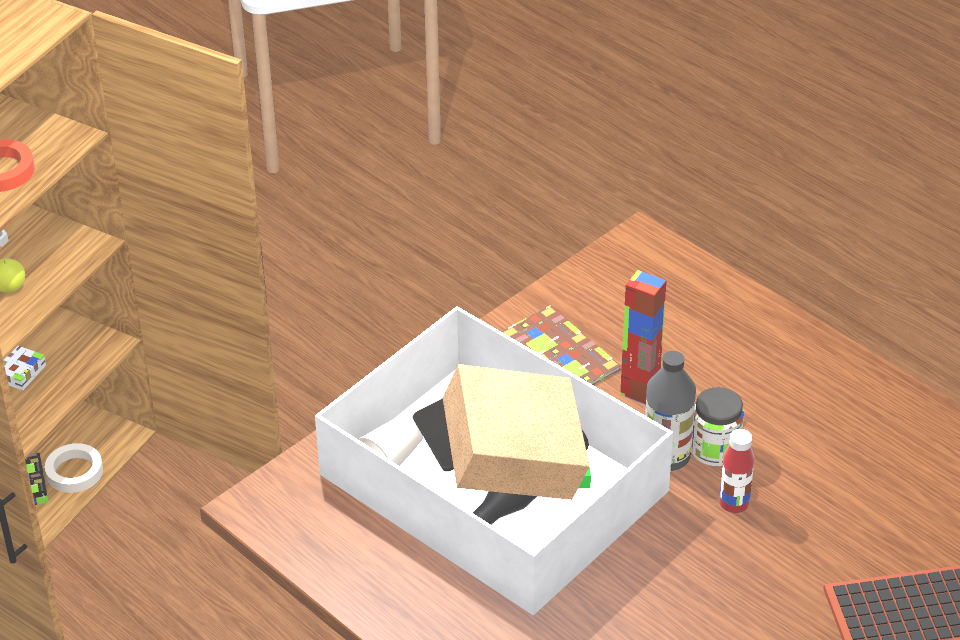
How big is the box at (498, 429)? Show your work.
Physical size ≈ 18.8 cm
Edge pixels: (447, 424), (583, 439)
Size in pixels = √((583 - 447)² + (439 - 424)²) = 137 px
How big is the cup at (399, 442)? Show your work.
Physical size ≈ 5.6 cm
Edge pixels: (382, 426), (411, 452)
Size in pixels = √((411 - 382)² + (452 - 426)²) = 39 px
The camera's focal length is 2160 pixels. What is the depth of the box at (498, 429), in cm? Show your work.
Depth = focal length × physical size / size in pixels = 2160 × 18.8 / 137 = 296.4 cm
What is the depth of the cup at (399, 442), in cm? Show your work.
Depth = focal length × physical size / size in pixels = 2160 × 5.6 / 39 = 310.2 cm
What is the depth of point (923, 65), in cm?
518.7
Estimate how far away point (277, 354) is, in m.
4.46
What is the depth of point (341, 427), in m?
3.08
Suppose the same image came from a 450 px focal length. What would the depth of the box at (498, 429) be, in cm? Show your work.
Depth = focal length × physical size / size in pixels = 450 × 18.8 / 137 = 61.8 cm
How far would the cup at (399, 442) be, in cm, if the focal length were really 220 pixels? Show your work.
Depth = focal length × physical size / size in pixels = 220 × 5.6 / 39 = 31.6 cm
